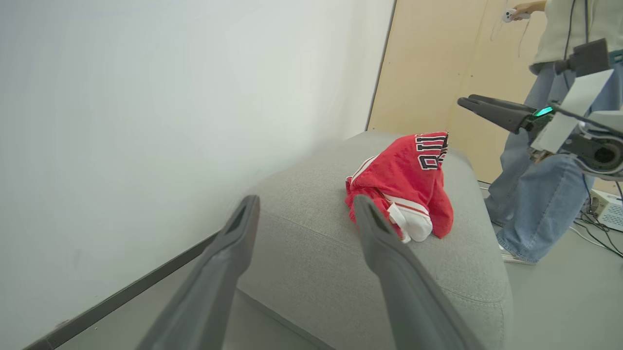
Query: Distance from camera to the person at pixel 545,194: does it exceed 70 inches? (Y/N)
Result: N.
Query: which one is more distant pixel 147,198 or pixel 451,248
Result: Pixel 147,198.
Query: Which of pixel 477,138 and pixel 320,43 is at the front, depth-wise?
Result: Pixel 320,43.
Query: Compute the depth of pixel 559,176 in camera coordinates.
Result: 30.0 inches.
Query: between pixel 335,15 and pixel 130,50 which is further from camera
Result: Pixel 335,15.
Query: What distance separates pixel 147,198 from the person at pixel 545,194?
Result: 50.7 inches.
